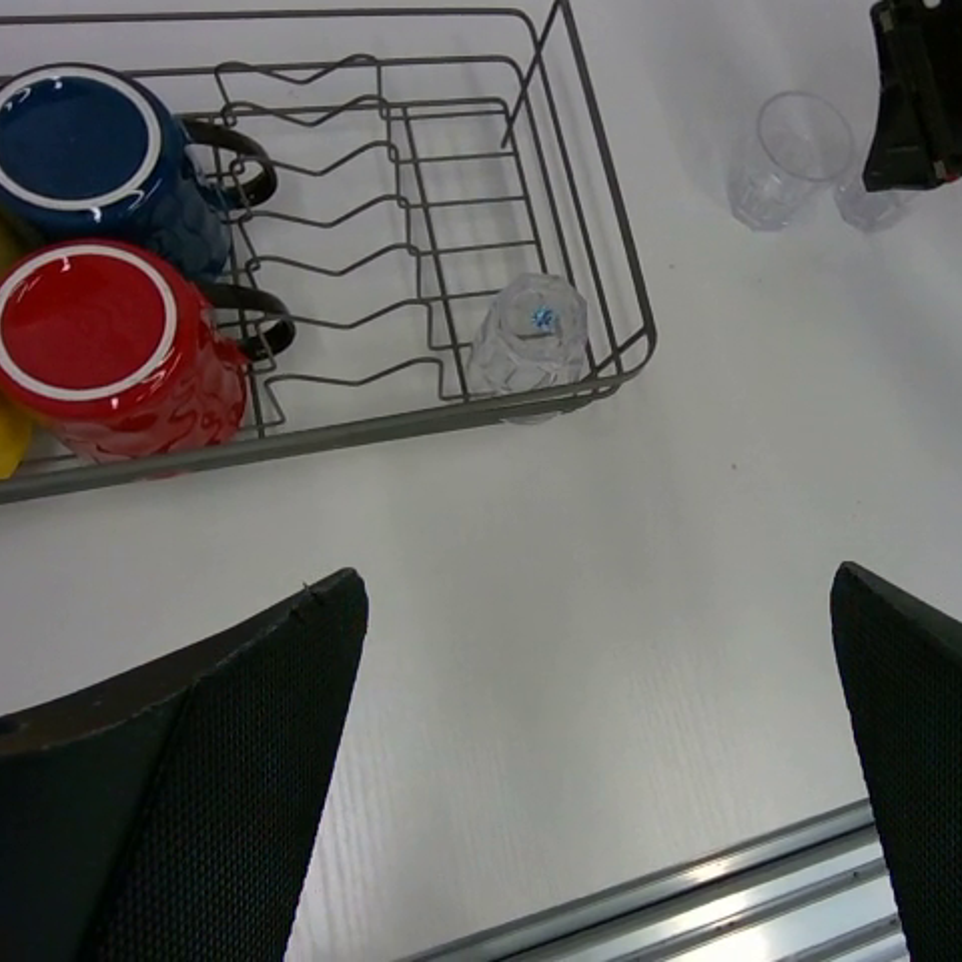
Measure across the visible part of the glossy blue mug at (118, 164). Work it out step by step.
True size ≈ 7.0 cm
Edge pixels: (83, 235), (153, 97)
Size in the image = √((153 − 83)² + (235 − 97)²) = 155 px
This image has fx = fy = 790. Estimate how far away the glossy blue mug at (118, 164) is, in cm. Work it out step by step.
Distance = focal length × true size / size in the image = 790 × 7.0 / 155 = 35.7 cm
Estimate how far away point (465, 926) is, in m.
0.393
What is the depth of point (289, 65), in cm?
46.4
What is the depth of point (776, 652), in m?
0.460
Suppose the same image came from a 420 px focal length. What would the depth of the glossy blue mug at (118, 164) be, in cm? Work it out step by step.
Distance = focal length × true size / size in the image = 420 × 7.0 / 155 = 19.0 cm
